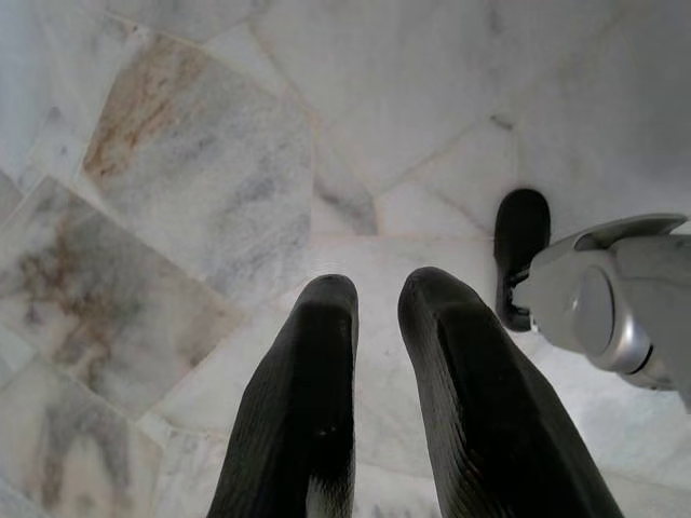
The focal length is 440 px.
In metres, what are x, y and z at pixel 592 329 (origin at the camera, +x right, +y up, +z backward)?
(0.160, -0.046, -0.283)

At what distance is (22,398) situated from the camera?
0.894m

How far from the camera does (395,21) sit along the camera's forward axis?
0.607 m

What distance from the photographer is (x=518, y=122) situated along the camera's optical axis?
0.596 meters

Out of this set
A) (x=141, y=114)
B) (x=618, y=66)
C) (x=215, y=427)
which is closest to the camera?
(x=618, y=66)

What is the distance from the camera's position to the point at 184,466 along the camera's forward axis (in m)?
0.835

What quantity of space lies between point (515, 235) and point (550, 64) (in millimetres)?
233

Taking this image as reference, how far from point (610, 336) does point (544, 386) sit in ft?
0.720

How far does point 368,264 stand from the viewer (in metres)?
0.675

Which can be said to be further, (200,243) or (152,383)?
(152,383)

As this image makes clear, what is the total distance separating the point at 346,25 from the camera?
2.036 feet

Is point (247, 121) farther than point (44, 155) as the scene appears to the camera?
No

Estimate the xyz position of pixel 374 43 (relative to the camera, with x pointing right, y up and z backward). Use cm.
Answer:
(3.7, 30.6, -61.6)

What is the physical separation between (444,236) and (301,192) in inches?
8.94

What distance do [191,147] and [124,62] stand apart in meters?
0.178

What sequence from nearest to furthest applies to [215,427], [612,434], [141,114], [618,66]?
[618,66] < [612,434] < [141,114] < [215,427]

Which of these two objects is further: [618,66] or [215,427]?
[215,427]

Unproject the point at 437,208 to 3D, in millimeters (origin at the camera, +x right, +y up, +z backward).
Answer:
(131, 73, -638)

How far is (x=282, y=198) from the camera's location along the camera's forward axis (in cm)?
68.5

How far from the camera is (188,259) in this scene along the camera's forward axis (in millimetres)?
742

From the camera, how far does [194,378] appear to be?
2.586 feet

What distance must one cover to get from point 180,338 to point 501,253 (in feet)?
1.838

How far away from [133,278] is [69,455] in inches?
17.05
